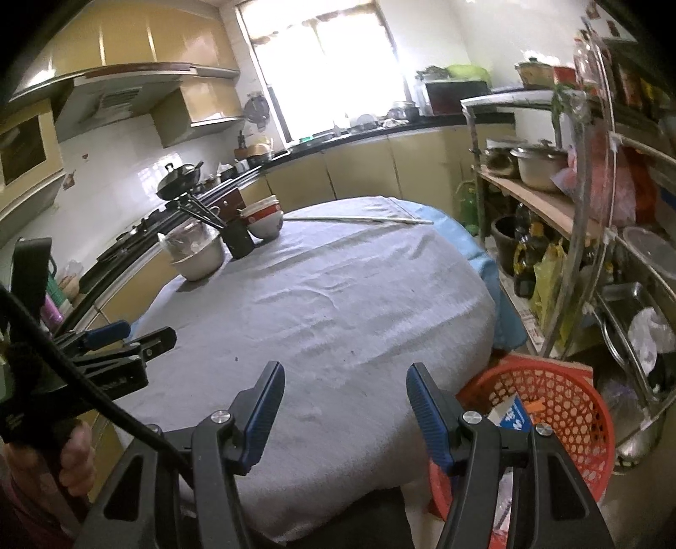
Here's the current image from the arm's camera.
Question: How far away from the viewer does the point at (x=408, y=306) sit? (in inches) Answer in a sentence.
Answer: Seen from the camera, the point at (x=408, y=306) lies at a depth of 13.5 in.

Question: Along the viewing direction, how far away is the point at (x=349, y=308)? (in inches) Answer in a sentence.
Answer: The estimated depth of the point at (x=349, y=308) from the camera is 14.7 in.

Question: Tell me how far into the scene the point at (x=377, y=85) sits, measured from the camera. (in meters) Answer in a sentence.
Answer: Seen from the camera, the point at (x=377, y=85) lies at a depth of 1.559 m.

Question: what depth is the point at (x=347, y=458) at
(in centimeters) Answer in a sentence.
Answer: In camera coordinates, the point at (x=347, y=458) has a depth of 20.7 cm.

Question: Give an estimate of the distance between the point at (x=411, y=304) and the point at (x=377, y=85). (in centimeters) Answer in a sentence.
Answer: Taking depth into account, the point at (x=411, y=304) and the point at (x=377, y=85) are 211.5 cm apart.

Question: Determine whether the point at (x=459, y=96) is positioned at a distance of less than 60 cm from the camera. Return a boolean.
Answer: False

